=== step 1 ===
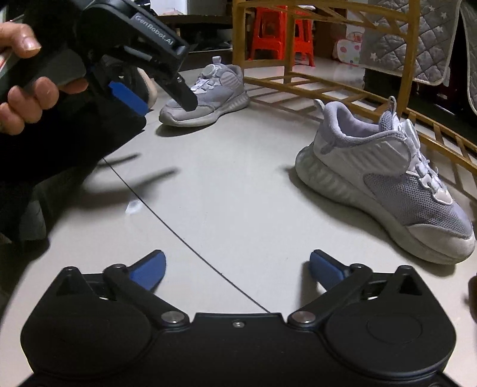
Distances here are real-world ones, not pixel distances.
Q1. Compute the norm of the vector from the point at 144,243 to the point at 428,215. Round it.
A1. 0.24m.

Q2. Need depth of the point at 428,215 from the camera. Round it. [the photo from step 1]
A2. 0.13m.

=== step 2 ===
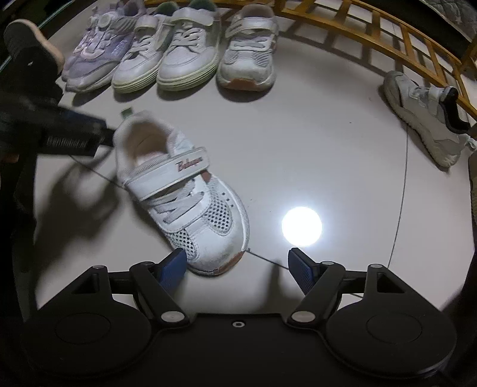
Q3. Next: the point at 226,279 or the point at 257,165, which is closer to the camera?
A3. The point at 226,279.

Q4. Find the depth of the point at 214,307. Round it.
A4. 0.18m.

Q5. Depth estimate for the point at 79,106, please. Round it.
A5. 0.27m.

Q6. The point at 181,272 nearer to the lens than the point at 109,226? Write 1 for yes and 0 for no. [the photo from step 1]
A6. 1

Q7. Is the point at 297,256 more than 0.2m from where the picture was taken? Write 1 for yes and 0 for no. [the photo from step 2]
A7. 0

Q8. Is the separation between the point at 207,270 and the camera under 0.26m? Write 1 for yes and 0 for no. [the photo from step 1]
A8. 1

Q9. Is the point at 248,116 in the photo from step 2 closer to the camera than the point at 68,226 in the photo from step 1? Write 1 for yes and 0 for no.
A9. 0

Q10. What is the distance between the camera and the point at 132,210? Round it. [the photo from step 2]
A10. 0.21m.

